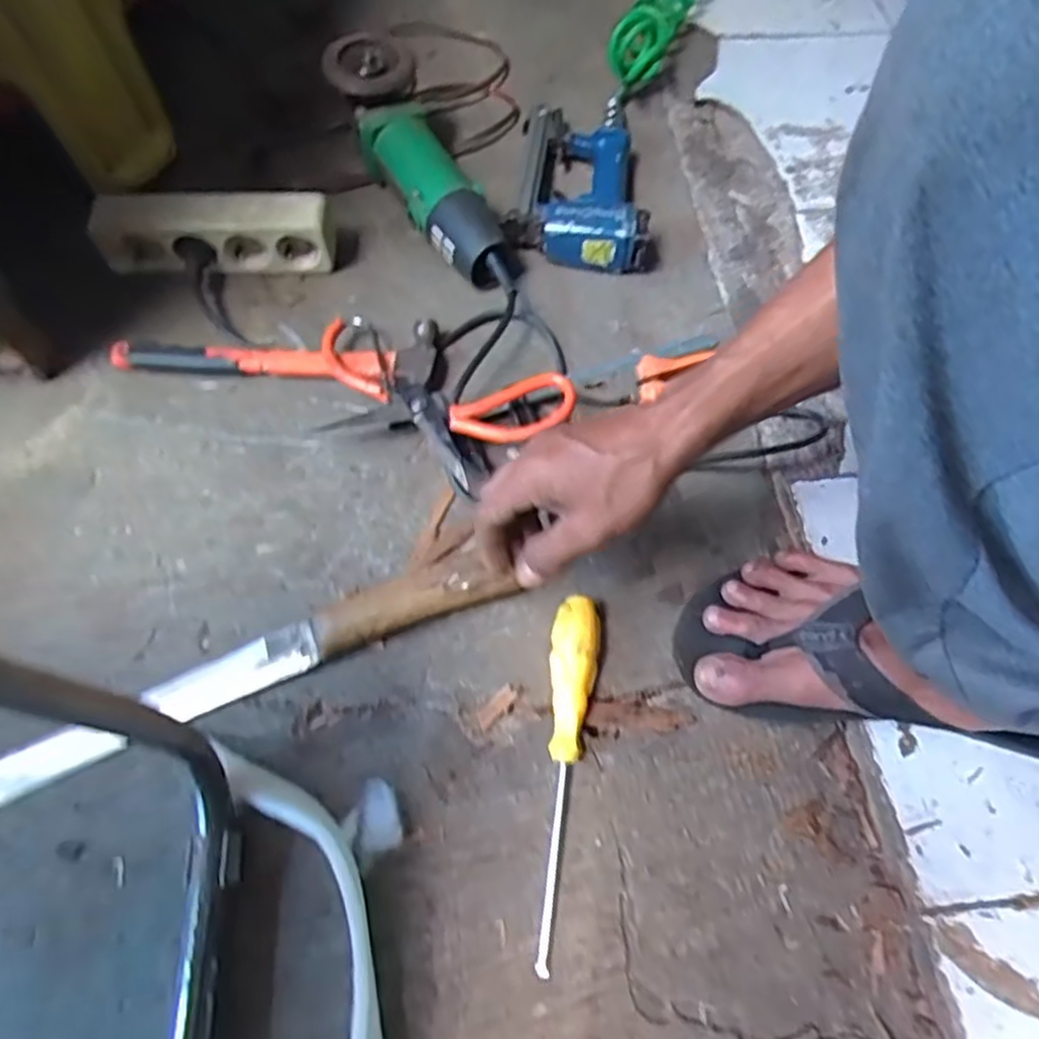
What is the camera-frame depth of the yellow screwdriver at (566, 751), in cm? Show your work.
Opposite edges: (568, 597), (550, 977)
Physical span across the line of sight ≈ 24.0 cm
Apparent span = √((568 - 550)² + (977 - 597)²) = 380 px
Focal length ≈ 720 px
Distance = focal length · physical span / apparent span = 720 · 24.0 / 380 = 45.5 cm
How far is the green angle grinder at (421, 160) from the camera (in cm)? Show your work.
Opposite edges: (350, 33), (485, 289)
Physical span across the line of sight ≈ 26.4 cm
Apparent span = √((485 - 350)² + (289 - 33)²) = 289 px
Distance = focal length · physical span / apparent span = 720 · 26.4 / 289 = 65.8 cm
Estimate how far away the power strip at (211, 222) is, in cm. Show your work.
Opposite edges: (88, 233), (335, 234)
Physical span across the line of sight ≈ 21.8 cm
Apparent span = √((335 - 88)² + (234 - 233)²) = 247 px
Distance = focal length · physical span / apparent span = 720 · 21.8 / 247 = 63.5 cm
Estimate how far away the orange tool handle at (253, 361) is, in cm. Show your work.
Opposite edges: (111, 344), (393, 379)
Physical span across the line of sight ≈ 23.4 cm
Apparent span = √((393 - 111)² + (379 - 344)²) = 284 px
Distance = focal length · physical span / apparent span = 720 · 23.4 / 284 = 59.3 cm
